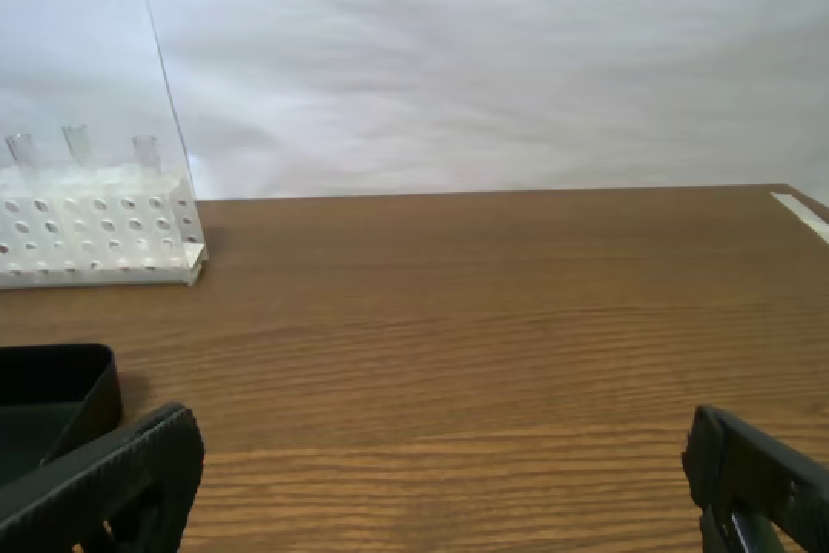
my fingertips and the rack at (79, 232): how far apart? Roughly is fine. Roughly 18 inches
